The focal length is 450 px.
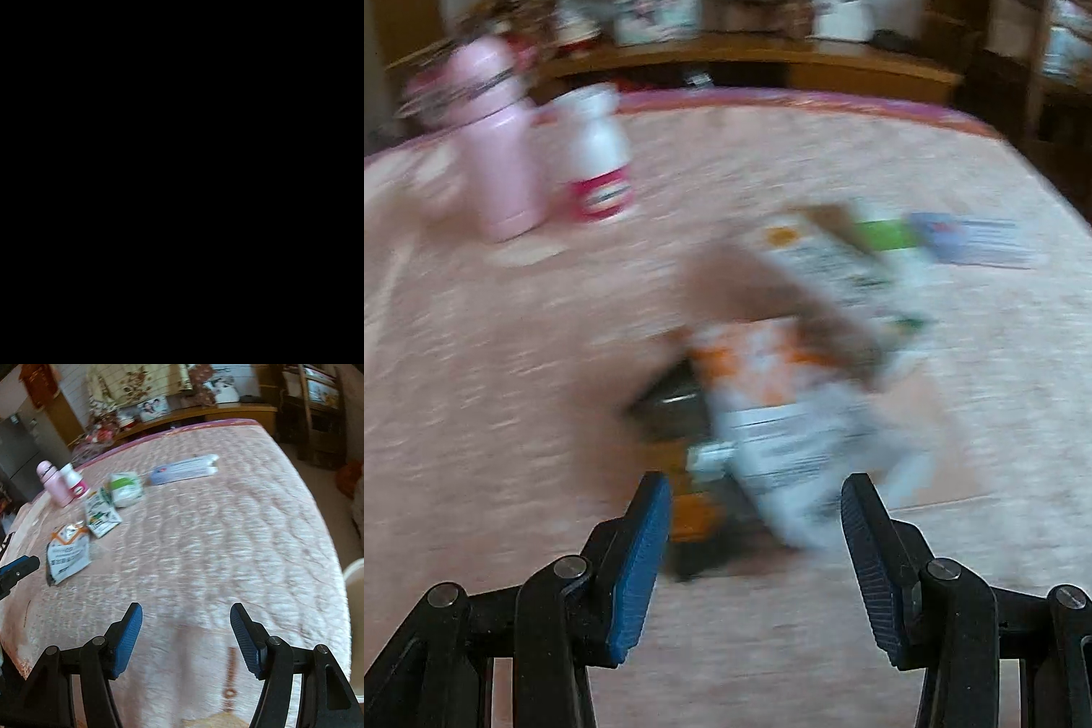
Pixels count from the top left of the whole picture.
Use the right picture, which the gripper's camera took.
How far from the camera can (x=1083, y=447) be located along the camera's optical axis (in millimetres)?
199

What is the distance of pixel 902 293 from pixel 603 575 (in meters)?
0.204

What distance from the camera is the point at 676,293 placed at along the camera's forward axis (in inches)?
10.98

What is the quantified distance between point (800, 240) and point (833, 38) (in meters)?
1.459

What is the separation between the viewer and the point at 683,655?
0.482 feet

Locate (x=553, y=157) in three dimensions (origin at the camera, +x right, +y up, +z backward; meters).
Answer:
(-0.133, 0.156, -0.293)

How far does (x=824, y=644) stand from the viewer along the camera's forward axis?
148 mm

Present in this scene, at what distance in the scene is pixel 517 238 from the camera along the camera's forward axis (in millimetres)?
330

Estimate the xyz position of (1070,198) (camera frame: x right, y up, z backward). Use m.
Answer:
(1.133, 0.572, -1.092)

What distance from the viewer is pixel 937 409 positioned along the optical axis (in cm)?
22.0

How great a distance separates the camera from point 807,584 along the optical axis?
165mm

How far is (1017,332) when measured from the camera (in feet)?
0.845

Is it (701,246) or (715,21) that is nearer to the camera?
(701,246)

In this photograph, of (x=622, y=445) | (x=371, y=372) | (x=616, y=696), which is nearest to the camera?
(x=616, y=696)

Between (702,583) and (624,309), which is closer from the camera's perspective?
(702,583)

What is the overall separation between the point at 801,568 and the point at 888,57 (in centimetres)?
149.7

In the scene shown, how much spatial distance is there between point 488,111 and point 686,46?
1147mm

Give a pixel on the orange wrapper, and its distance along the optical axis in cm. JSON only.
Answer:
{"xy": [782, 412], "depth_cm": 19.4}
